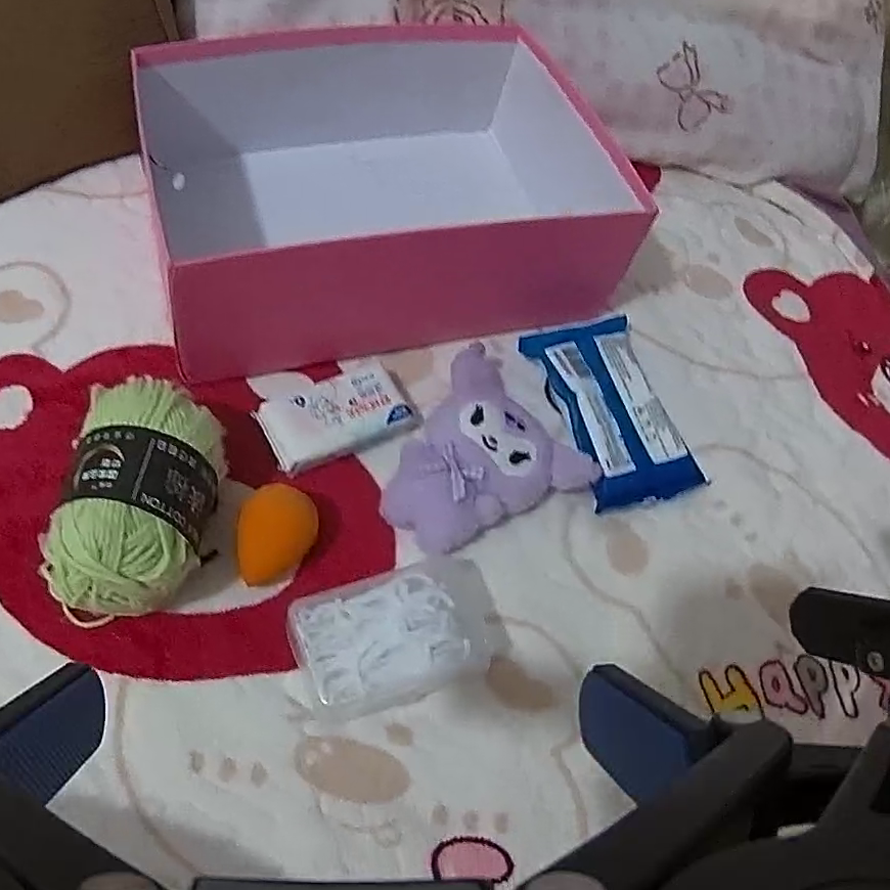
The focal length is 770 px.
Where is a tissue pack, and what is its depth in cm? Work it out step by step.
Position in the image: (341, 411)
Endpoints: (267, 437), (401, 390)
Size in the image = sqrt((401 - 267)^2 + (437 - 390)^2) = 142 px
Physical size: about 8.3 cm
Depth = focal length * physical size / size in the image = 770 * 8.3 / 142 = 45.0 cm
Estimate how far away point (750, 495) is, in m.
0.44
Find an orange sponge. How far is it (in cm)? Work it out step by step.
Position in the image: (274, 536)
Endpoints: (277, 483), (277, 583)
Size in the image = 583 - 483 = 100 px
Physical size: about 5.1 cm
Depth = focal length * physical size / size in the image = 770 * 5.1 / 100 = 39.3 cm
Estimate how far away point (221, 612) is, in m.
0.39
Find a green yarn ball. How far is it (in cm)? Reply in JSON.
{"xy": [133, 497], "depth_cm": 33.6}
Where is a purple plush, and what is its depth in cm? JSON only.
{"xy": [477, 466], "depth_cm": 40.5}
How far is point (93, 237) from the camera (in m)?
0.49
